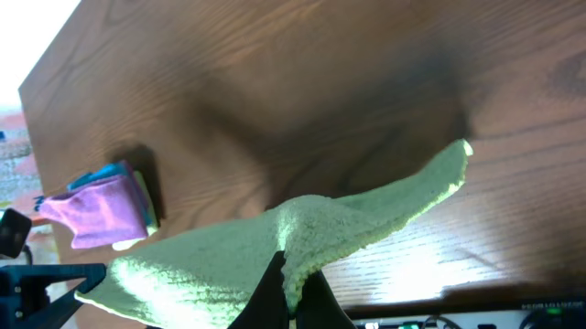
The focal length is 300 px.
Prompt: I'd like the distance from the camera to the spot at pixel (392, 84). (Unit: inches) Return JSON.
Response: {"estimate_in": 13.2}

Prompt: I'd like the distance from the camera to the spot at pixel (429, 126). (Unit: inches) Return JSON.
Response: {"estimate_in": 12.5}

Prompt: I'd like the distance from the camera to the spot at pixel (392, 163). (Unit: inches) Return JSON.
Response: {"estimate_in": 13.5}

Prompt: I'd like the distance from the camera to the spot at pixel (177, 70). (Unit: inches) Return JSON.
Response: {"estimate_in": 20.3}

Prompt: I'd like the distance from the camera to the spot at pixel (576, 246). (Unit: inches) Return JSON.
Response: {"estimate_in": 10.5}

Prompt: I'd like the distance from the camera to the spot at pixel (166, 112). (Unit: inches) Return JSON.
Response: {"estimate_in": 21.3}

